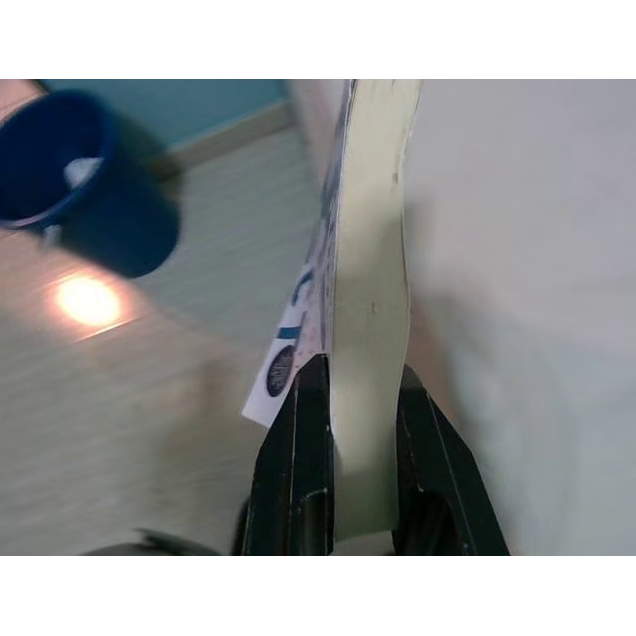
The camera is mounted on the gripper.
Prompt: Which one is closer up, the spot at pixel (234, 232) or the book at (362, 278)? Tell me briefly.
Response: Going with the book at (362, 278).

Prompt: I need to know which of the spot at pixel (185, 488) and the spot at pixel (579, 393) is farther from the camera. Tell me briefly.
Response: The spot at pixel (185, 488) is more distant.

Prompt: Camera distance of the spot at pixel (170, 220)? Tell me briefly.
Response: It's 90.7 cm away.

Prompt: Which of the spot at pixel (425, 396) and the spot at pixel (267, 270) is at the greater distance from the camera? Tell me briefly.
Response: The spot at pixel (267, 270) is further.

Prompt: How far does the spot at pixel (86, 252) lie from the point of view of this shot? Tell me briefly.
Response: Roughly 79.9 cm.

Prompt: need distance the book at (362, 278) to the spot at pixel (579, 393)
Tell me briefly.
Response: My estimate is 24.3 cm.

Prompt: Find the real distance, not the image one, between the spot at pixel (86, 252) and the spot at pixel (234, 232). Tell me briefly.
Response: Somewhere around 29.5 cm.

